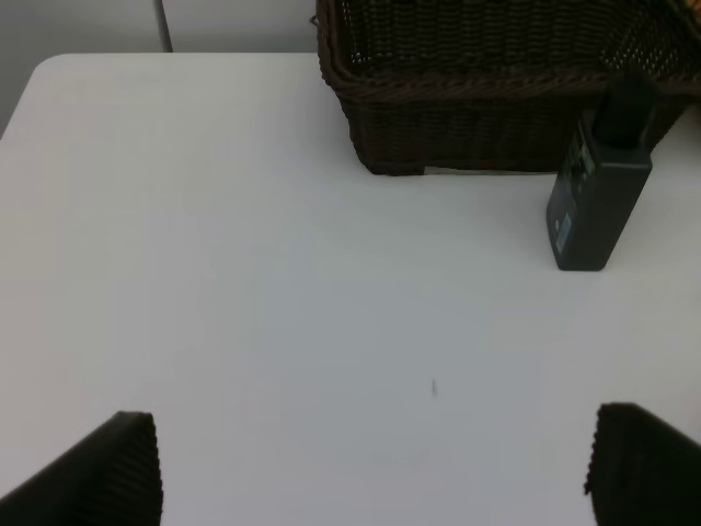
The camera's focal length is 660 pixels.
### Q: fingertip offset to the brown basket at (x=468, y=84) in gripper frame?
Right 7.5 cm, up 1.2 cm, forward 36.6 cm.

